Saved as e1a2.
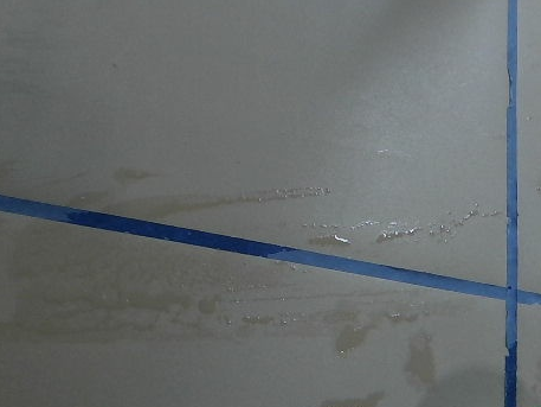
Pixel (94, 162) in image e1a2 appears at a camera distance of 37 centimeters.
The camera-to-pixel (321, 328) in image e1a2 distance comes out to 38 centimeters.
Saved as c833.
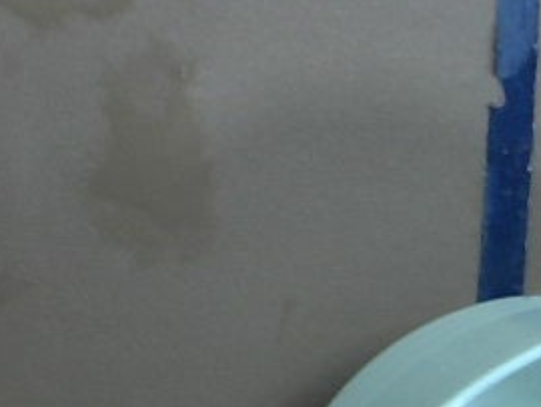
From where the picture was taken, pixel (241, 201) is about 18 centimeters away.
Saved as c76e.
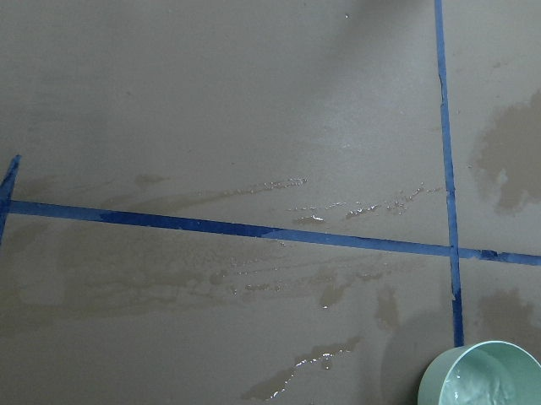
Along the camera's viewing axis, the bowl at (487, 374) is 36 centimeters out.
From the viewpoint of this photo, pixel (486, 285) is 39 centimeters away.
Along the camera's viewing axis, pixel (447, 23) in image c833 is 19 centimeters out.
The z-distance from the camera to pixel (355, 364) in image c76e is 34 centimeters.
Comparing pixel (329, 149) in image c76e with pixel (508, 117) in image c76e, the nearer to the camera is pixel (329, 149) in image c76e.
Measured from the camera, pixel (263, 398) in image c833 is 19 centimeters away.
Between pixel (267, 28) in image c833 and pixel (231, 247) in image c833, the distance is 4 centimeters.
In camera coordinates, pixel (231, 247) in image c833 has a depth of 18 centimeters.
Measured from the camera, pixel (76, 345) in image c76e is 29 centimeters away.
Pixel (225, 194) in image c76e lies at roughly 34 centimeters from the camera.
